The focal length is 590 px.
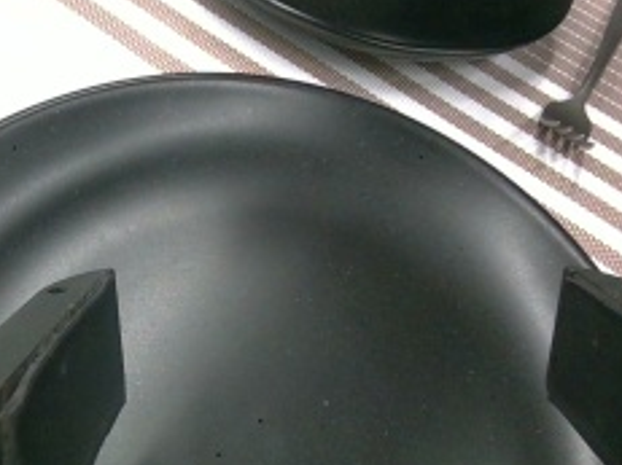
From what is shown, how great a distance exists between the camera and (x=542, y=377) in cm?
16.9

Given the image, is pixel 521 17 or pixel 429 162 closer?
pixel 429 162

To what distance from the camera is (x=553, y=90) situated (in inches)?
11.42

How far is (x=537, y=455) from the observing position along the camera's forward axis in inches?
6.16

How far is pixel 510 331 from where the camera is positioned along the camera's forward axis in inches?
6.89

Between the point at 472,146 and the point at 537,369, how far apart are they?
0.11 metres

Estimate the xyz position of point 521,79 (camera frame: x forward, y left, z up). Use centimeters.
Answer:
(28.9, -10.0, 7.3)

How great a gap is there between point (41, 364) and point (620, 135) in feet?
0.94

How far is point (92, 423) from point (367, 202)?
12.3 cm

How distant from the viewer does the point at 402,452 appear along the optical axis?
0.493 ft

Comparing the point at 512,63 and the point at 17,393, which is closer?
the point at 17,393

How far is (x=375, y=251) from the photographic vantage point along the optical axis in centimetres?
18.3

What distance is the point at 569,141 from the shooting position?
27.0cm

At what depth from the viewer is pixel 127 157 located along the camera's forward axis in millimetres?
172

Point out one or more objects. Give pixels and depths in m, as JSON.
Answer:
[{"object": "large black plate", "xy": [302, 213], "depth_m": 0.184}, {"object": "fork", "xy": [615, 30], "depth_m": 0.333}]

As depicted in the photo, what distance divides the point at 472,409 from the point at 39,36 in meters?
0.20

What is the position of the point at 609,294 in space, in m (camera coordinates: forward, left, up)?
(0.088, -0.044, -0.009)
